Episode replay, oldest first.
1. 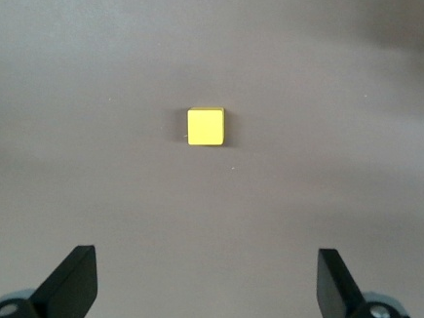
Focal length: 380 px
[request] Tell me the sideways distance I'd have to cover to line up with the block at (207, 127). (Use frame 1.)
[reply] Left: 2.6 centimeters.
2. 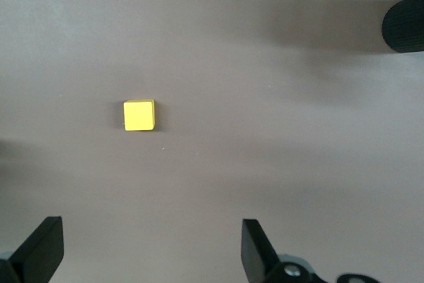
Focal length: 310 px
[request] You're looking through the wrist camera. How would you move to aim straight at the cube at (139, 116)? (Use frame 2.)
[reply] Left: 4.9 centimeters / up: 1.6 centimeters.
